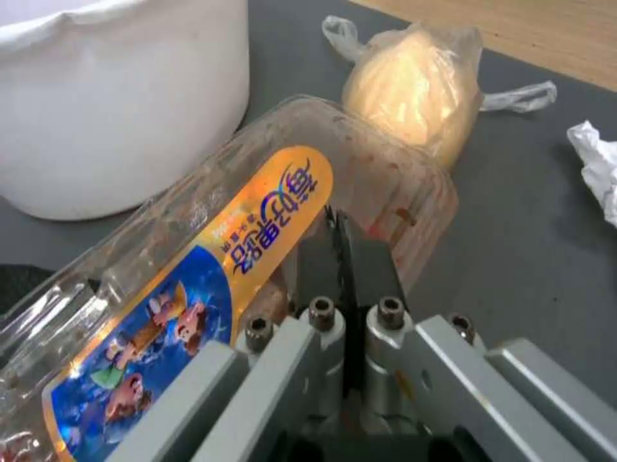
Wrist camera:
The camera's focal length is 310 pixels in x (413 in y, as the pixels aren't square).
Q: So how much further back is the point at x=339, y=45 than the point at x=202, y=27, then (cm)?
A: approx. 11.9 cm
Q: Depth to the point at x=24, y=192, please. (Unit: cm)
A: approx. 17.7 cm
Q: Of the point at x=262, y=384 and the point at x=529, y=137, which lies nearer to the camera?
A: the point at x=262, y=384
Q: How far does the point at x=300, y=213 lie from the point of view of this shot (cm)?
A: approx. 15.1 cm
